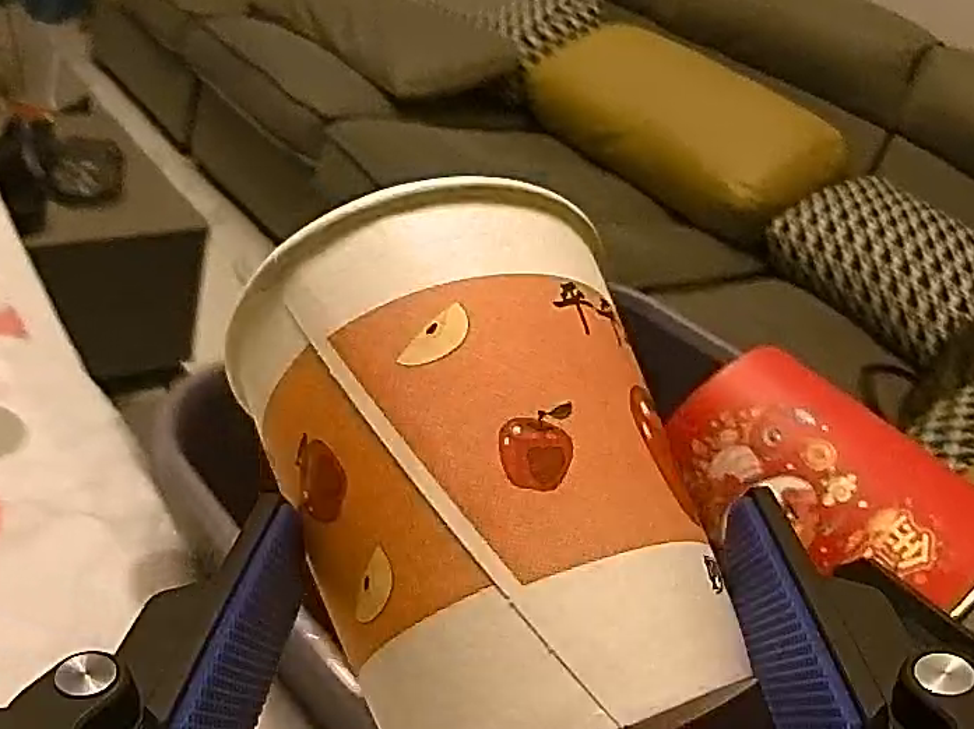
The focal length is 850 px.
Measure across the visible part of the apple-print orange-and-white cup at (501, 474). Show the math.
Actual size ~ 5.2 cm
Endpoints: (304, 547), (657, 417)
Size in the image = sqrt((657 - 304)**2 + (547 - 417)**2) = 376 px
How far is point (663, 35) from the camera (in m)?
1.915
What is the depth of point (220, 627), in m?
0.085
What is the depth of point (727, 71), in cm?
167.7
